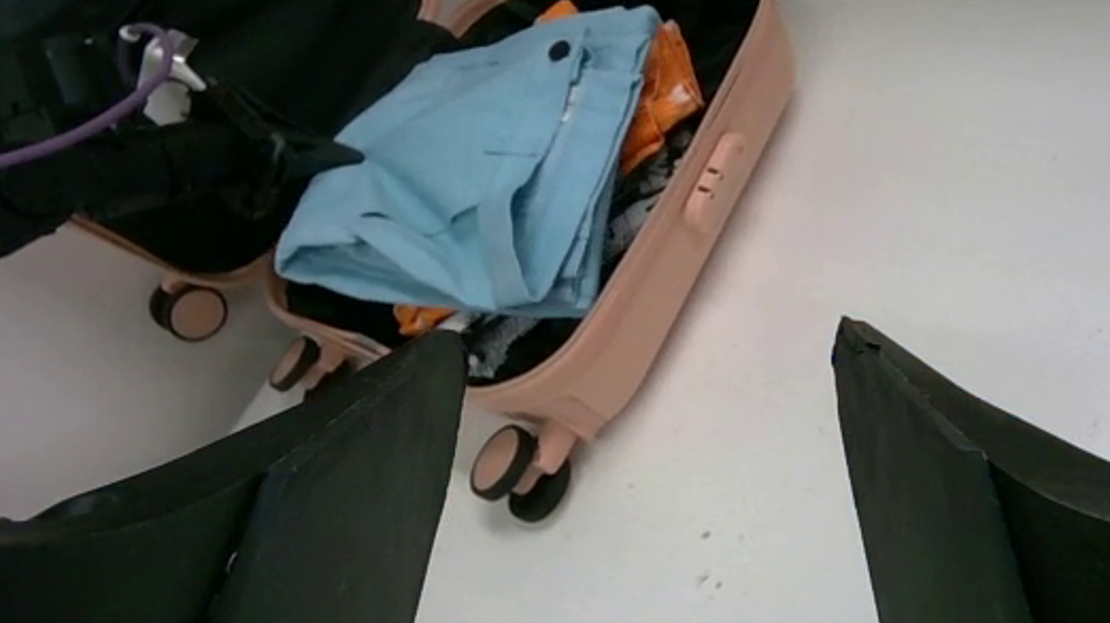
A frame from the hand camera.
Input: What width must the gripper clear to close on the caster wheel at (194, 311)? In meters, please. A rough figure will do. Format: JSON
Output: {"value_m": 0.06}
Input: please estimate depth for the caster wheel at (194, 311)
In meters, please. A rough figure will do. Format: JSON
Output: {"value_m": 0.78}
